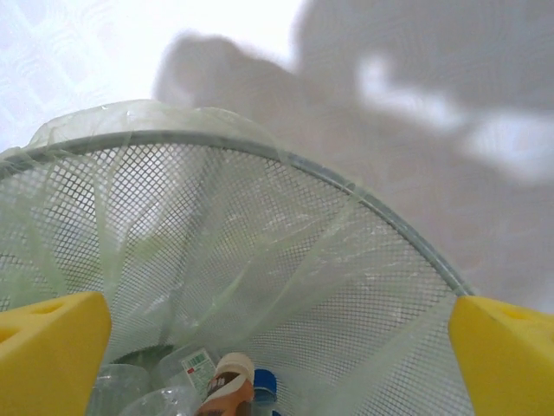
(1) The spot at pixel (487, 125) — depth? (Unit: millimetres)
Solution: 251
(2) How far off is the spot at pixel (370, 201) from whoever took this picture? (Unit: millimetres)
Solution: 202
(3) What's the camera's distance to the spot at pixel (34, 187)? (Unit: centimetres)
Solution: 14.6
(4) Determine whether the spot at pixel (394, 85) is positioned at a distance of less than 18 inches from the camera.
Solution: yes
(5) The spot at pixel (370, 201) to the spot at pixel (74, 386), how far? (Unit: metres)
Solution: 0.166
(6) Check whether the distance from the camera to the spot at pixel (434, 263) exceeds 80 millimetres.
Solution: yes
